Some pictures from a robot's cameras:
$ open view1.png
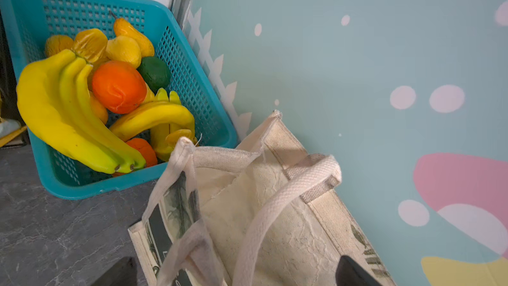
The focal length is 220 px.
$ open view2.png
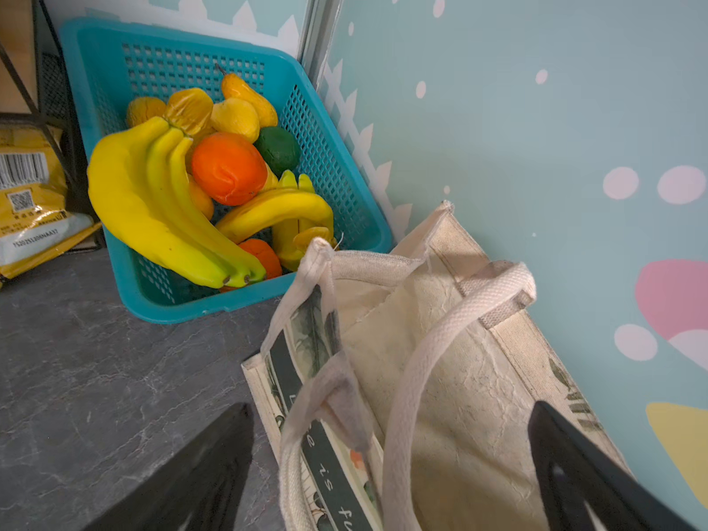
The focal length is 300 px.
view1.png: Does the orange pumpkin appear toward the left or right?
Left
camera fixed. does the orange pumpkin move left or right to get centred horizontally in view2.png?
Right
